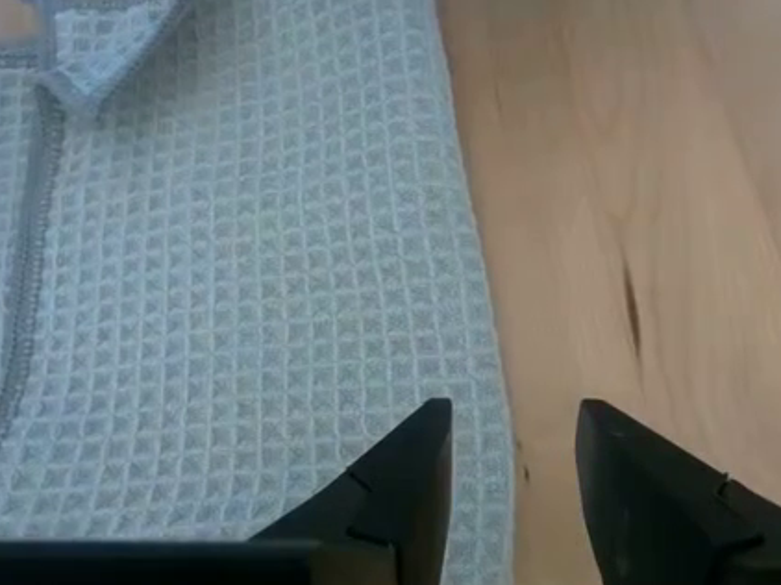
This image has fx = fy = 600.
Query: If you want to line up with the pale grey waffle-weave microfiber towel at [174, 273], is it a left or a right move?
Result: left
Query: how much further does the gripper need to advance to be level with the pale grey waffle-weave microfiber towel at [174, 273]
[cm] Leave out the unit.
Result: 7.9
